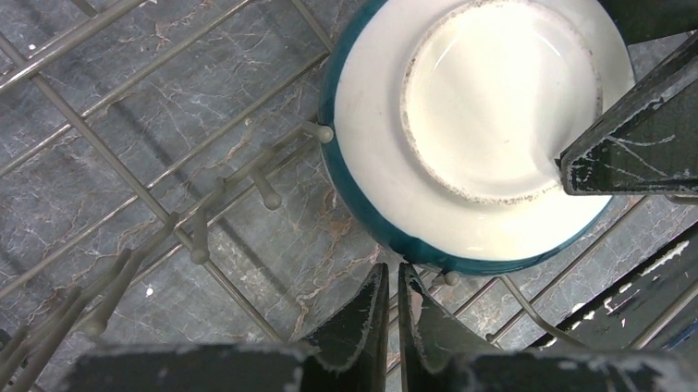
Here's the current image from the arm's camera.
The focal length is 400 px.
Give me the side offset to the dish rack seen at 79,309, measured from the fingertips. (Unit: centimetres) Left 16.3 cm
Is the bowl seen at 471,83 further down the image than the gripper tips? No
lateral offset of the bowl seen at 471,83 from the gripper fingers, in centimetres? Right 2.4 cm
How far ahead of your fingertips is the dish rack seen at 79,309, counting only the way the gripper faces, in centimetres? About 1.7 cm
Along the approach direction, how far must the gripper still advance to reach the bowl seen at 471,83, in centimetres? About 2.6 cm
